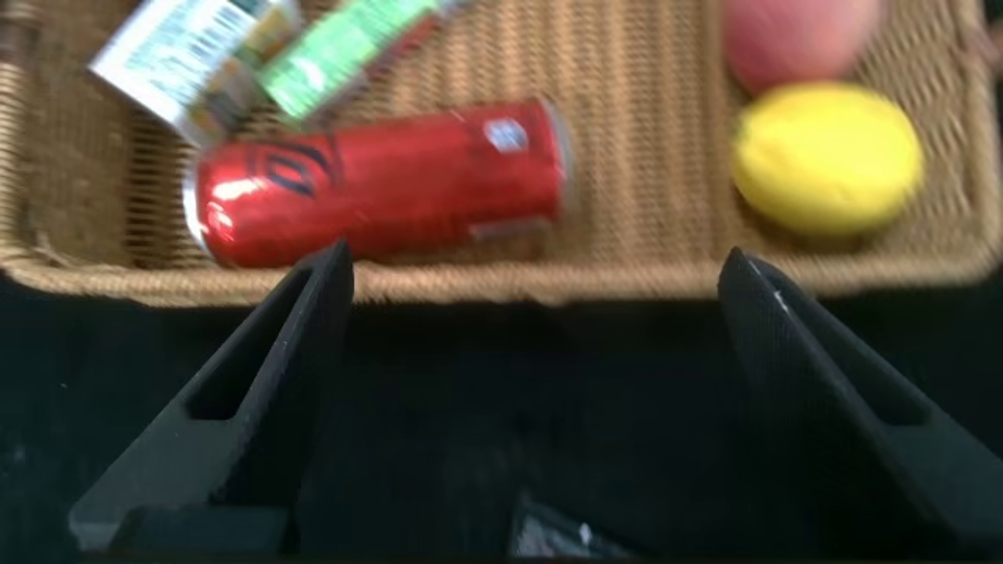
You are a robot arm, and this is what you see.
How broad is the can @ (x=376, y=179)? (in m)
0.055 metres
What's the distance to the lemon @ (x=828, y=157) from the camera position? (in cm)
21.8 centimetres
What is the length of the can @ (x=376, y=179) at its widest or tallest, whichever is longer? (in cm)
15.7 centimetres
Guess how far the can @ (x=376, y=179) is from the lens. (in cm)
21.1 centimetres
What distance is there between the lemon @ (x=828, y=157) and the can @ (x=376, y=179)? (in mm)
193 millimetres
